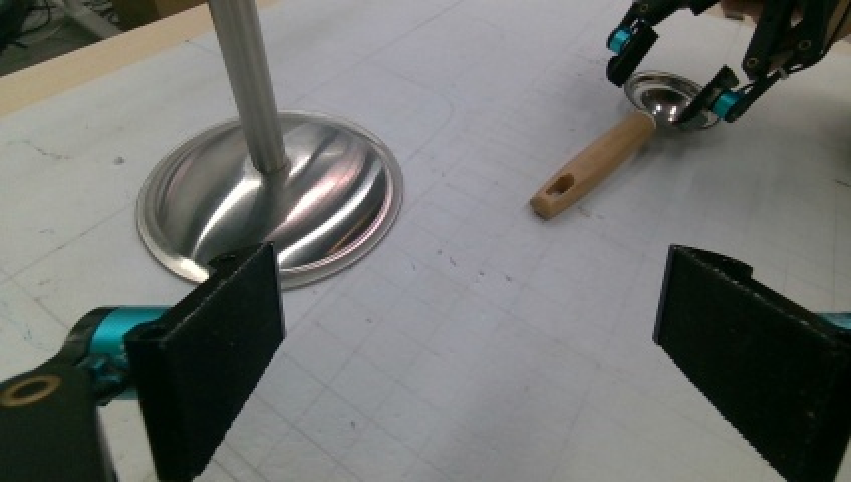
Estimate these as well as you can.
Prompt: Is the wooden handle less than 4 centimeters wide from edge to edge?
Response: Yes

Prompt: With the ladle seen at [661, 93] as the fixed target, is the wooden handle moved down or up in the image?
Response: Up

Prompt: Which way sideways should the wooden handle move so that it sits halfway across the photo horizontally?
Response: Left

Prompt: In which horizontal direction must the ladle be translated to be centred in the frame?
Response: Left

